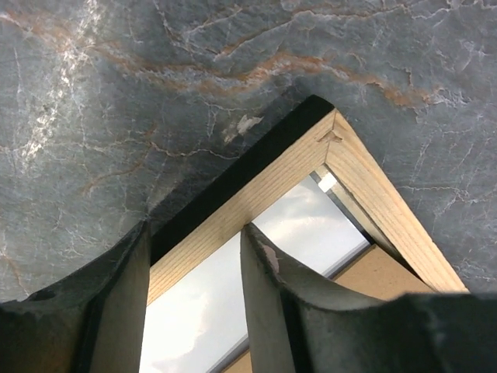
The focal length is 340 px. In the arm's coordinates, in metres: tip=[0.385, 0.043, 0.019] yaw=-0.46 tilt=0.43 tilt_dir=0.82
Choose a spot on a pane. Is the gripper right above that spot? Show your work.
Pane: pixel (196, 329)
Where the gripper would land: (195, 229)
Offset right in the image: about 0.000 m
Offset up in the image: about -0.079 m
Image right, in the arm's axes = (cos(yaw), sin(yaw)) = (cos(-0.46), sin(-0.46)) = (0.896, -0.444)
Image up, in the arm's axes = (-sin(yaw), cos(yaw)) = (0.444, 0.896)
Move = offset right * image right + offset up * image up = 0.000 * (0.896, -0.444) + (-0.079) * (0.444, 0.896) = (-0.035, -0.071) m
Goal = tip + move = (0.385, 0.043) + (-0.035, -0.071) = (0.350, -0.028) m
Distance to move = sqrt((-0.035)^2 + (-0.071)^2) = 0.079 m
Lined up (within 0.02 m)? 0.079 >= 0.02, so no
